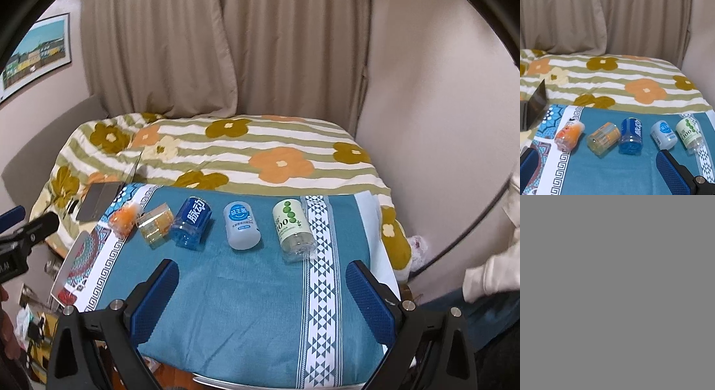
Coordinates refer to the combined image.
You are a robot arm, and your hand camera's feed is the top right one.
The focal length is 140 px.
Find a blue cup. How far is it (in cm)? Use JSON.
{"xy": [631, 135], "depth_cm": 34.7}
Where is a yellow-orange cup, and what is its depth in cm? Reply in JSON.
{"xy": [603, 138], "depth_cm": 35.1}
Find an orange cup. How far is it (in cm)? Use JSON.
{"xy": [569, 135], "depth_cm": 35.5}
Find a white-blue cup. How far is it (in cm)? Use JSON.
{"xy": [663, 134], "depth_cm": 35.2}
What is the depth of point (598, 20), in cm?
106.3
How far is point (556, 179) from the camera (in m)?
0.318
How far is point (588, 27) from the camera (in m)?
1.187
